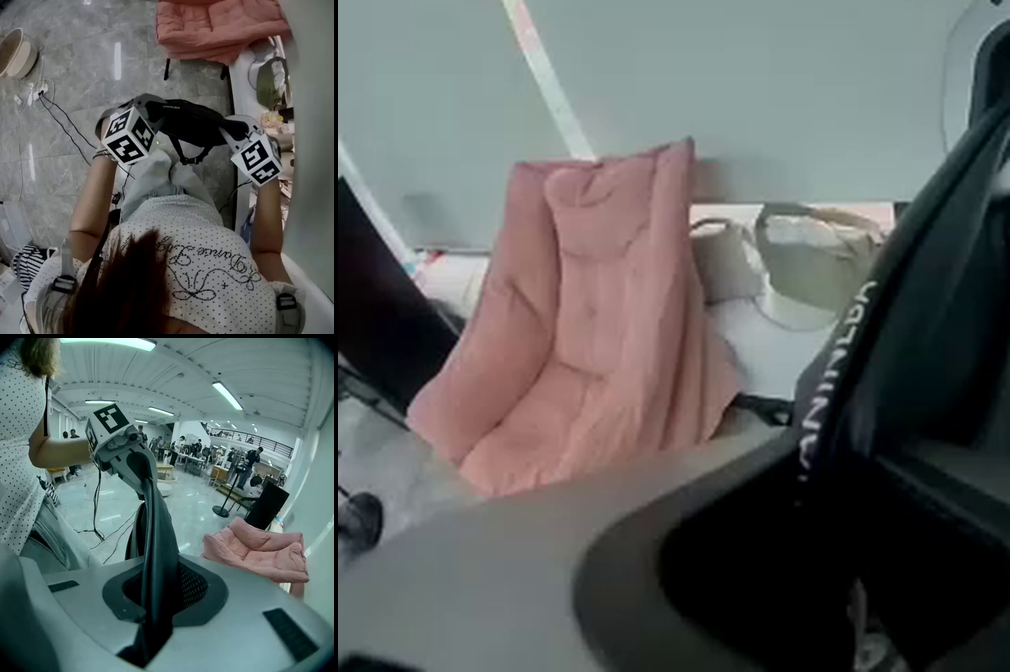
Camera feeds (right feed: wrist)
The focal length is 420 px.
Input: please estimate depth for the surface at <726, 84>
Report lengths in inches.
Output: 30.6
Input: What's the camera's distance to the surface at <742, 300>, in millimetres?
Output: 1106
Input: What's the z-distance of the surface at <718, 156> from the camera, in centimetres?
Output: 93.0
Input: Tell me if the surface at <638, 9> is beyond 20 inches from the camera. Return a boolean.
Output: True
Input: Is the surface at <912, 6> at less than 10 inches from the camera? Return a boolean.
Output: False
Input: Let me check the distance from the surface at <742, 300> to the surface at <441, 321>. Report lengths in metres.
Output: 1.406
